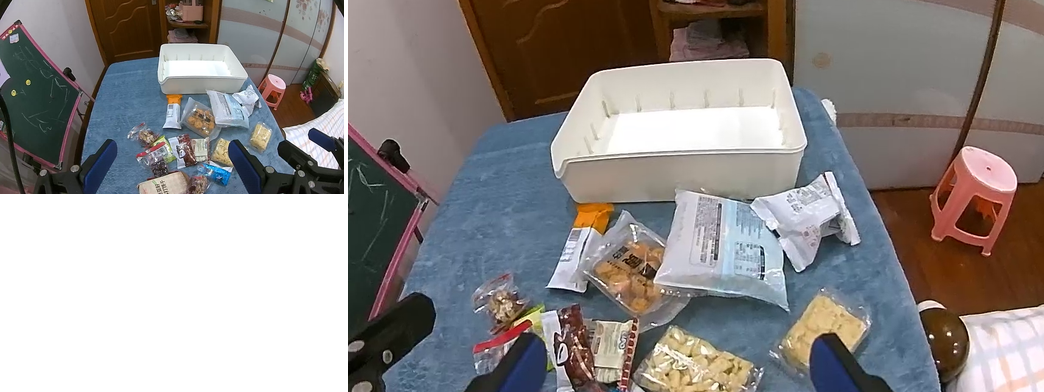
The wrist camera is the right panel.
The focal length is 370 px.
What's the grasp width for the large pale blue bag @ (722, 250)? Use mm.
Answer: 119 millimetres
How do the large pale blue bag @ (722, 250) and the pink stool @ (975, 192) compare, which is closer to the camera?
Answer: The large pale blue bag
